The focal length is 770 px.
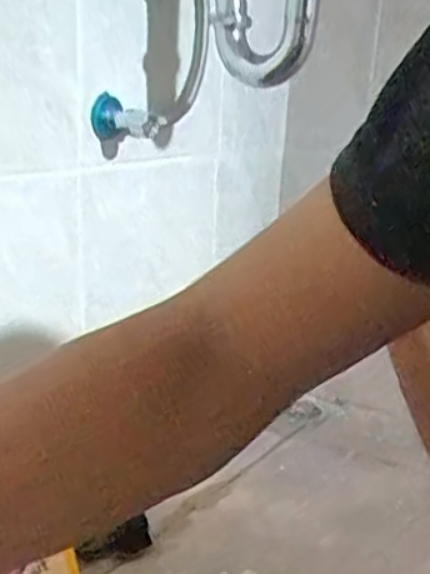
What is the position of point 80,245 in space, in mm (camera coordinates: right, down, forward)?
(-164, -49, 958)

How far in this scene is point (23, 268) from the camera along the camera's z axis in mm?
905

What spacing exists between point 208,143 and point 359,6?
1.047 ft

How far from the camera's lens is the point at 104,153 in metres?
0.905

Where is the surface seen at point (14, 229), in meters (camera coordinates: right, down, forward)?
(-0.216, -0.060, 0.845)

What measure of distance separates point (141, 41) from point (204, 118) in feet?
0.494

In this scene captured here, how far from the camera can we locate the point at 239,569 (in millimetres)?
742

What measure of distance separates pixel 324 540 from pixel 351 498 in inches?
3.94

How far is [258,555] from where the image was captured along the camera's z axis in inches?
30.13

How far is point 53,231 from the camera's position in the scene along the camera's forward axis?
89.9cm

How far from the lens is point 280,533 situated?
31.66 inches

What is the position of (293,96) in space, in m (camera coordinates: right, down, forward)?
(0.124, -0.296, 1.246)

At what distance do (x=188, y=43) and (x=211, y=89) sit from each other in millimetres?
65

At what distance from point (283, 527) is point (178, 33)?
622 millimetres

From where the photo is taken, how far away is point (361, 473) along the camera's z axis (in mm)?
925

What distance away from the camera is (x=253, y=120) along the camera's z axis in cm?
115.3

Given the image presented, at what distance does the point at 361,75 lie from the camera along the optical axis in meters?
1.210

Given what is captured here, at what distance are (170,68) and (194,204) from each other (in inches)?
7.27
